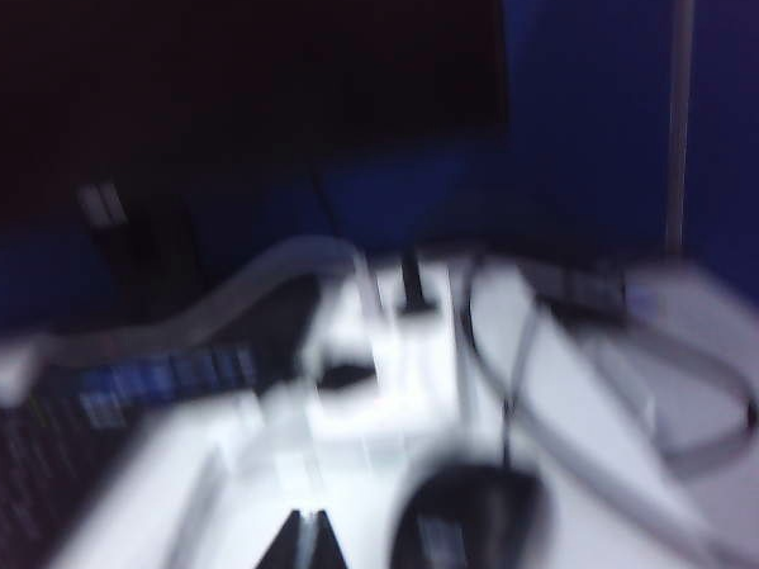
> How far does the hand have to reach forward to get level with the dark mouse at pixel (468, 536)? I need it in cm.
about 9 cm
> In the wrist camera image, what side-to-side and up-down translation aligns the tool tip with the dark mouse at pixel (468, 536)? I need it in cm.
right by 5 cm, then down by 13 cm
